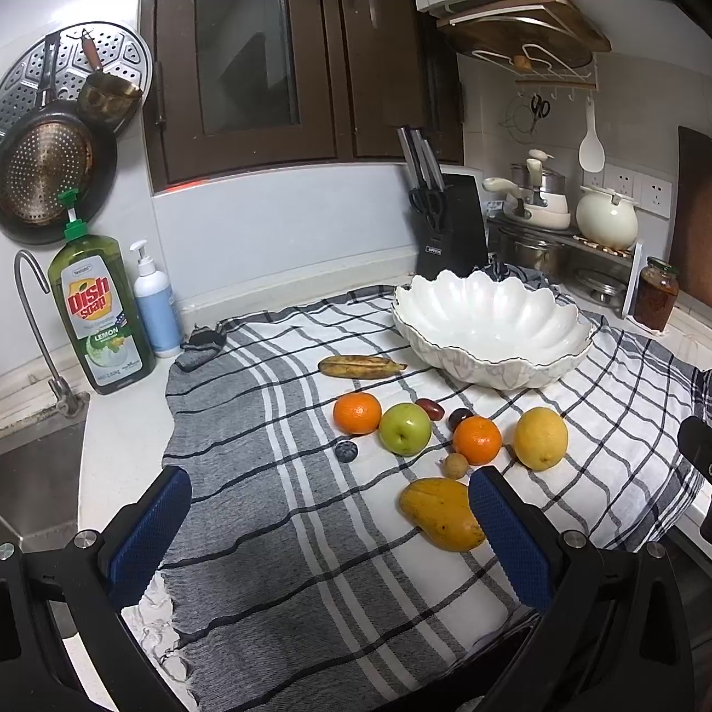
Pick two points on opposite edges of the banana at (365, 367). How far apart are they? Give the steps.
True span ≈ 10.7 cm
Edges: (318, 367), (406, 367)
Span in pixels = 406 - 318 = 88 px
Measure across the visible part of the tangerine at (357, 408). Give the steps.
True span ≈ 4.1 cm
Edges: (357, 392), (357, 434)
Span in pixels = 434 - 392 = 42 px
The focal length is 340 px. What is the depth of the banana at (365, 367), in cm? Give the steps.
Depth = focal length × true span / span in pixels = 340 × 10.7 / 88 = 41.3 cm
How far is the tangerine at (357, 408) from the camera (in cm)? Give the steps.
Depth = focal length × true span / span in pixels = 340 × 4.1 / 42 = 33.2 cm
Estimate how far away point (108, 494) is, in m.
0.279
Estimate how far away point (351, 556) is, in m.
0.224
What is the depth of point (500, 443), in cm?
27.3
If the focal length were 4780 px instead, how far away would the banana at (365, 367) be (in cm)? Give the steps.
Depth = focal length × true span / span in pixels = 4780 × 10.7 / 88 = 581.2 cm
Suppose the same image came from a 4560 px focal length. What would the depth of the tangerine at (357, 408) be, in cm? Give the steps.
Depth = focal length × true span / span in pixels = 4560 × 4.1 / 42 = 445.1 cm
